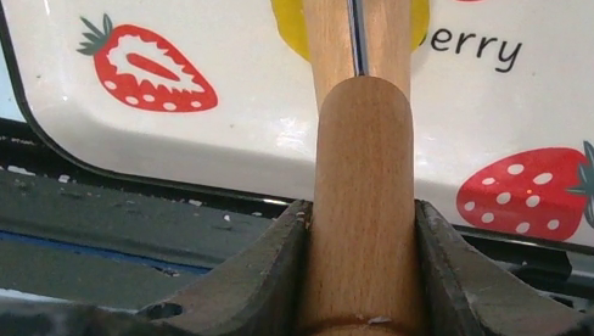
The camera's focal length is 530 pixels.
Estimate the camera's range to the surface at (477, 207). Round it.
Approx. 0.28m.
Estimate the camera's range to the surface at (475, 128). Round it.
Approx. 0.25m.
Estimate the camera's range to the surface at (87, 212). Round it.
Approx. 0.34m.
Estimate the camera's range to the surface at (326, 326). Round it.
Approx. 0.10m.
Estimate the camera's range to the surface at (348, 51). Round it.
Approx. 0.19m.
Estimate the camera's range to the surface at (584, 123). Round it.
Approx. 0.24m.
